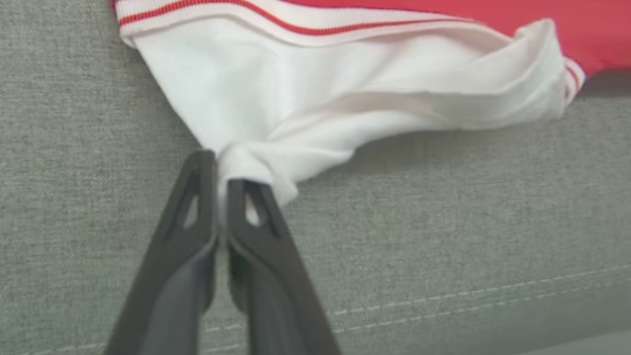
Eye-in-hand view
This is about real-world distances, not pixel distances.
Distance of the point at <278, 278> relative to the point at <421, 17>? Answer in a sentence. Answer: The estimated distance from the point at <278, 278> to the point at <421, 17> is 14.7 centimeters.
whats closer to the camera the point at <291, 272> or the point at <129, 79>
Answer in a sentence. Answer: Comparing the point at <291, 272> with the point at <129, 79>, the nearer to the camera is the point at <291, 272>.
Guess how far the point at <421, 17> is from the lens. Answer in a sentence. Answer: The scene depth at the point at <421, 17> is 19.3 centimeters.
